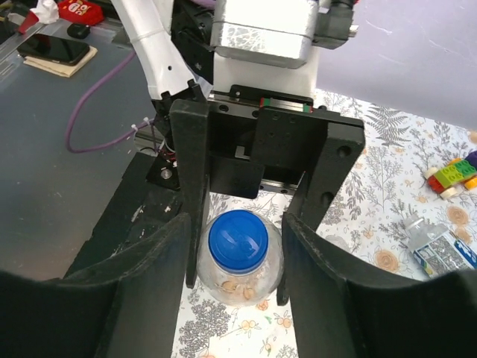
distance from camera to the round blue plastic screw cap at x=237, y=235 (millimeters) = 140
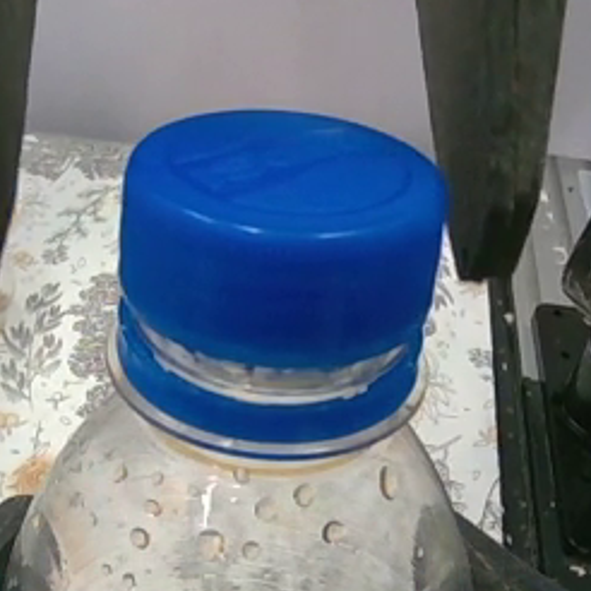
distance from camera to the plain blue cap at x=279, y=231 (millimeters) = 75
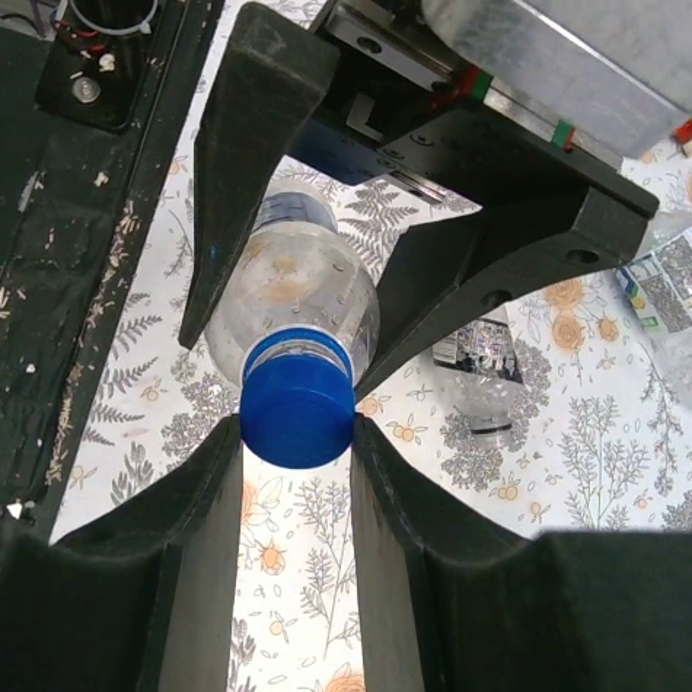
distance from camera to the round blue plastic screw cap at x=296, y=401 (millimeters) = 138
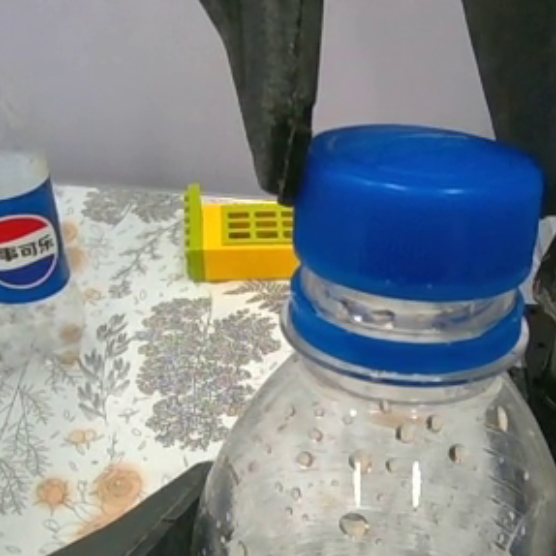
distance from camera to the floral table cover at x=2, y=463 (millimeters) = 473
